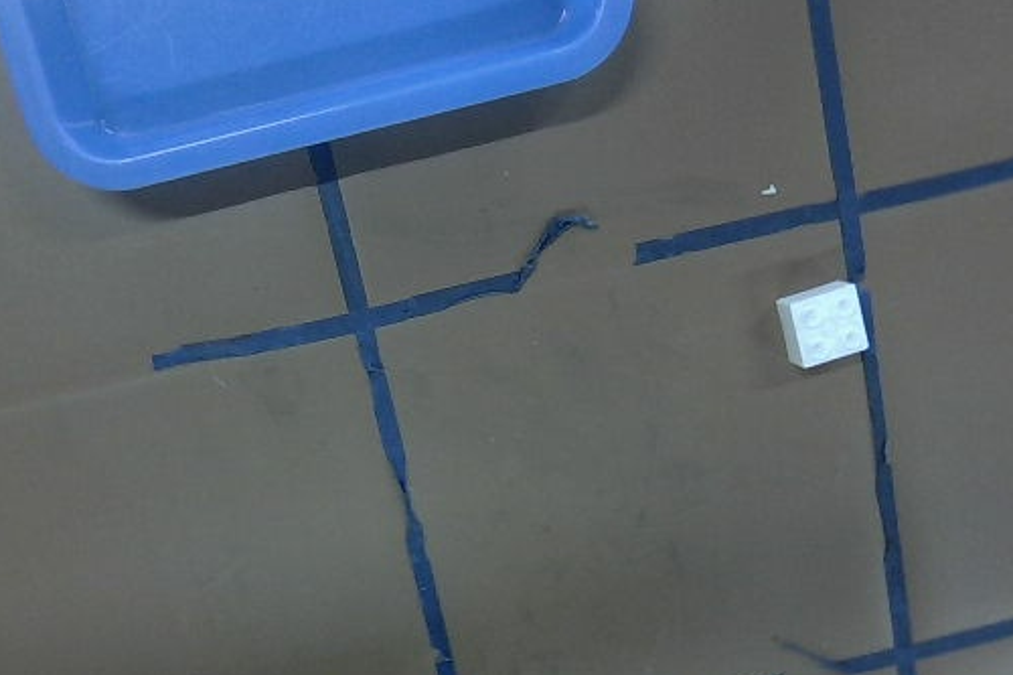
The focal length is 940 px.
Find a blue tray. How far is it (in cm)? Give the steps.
Position in the image: (173, 51)
Edge pixels: (7, 56), (606, 56)
Apparent span = 606 - 7 = 599 px
True span ≈ 25.1 cm
Distance = focal length * true span / apparent span = 940 * 25.1 / 599 = 39.4 cm
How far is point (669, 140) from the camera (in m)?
0.437
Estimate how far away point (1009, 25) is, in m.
0.434
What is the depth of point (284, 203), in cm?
43.4
